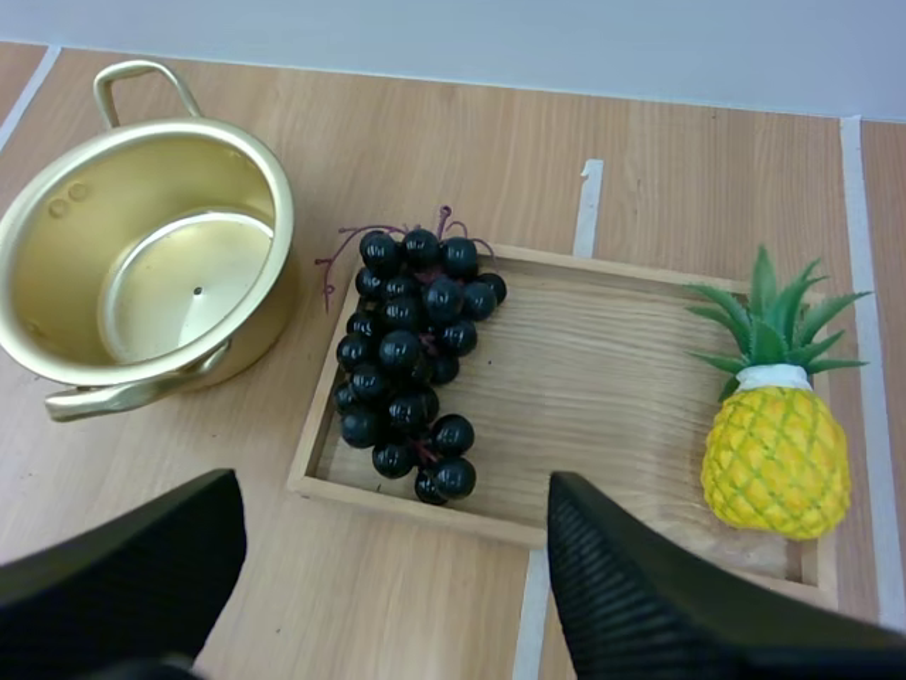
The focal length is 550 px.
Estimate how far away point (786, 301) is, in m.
0.248
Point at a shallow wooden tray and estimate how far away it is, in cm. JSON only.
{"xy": [581, 381], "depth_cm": 30.4}
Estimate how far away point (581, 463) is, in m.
0.287
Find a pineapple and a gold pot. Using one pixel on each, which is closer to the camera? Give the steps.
Pineapple: pixel (775, 468), depth ~ 22.5 cm
Gold pot: pixel (149, 276), depth ~ 35.5 cm
Depths: 22.5 < 35.5
Answer: pineapple
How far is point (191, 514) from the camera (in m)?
0.096
